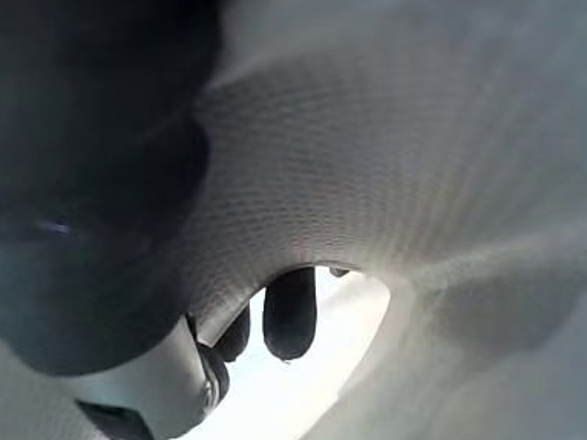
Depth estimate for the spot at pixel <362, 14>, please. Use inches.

2.7 inches

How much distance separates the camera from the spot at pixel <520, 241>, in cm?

12.0 centimetres

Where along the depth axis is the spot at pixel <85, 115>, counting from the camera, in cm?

4.7 centimetres

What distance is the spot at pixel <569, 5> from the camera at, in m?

0.078 metres

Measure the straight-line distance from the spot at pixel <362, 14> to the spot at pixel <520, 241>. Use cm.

7.8 centimetres

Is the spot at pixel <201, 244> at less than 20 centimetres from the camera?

yes

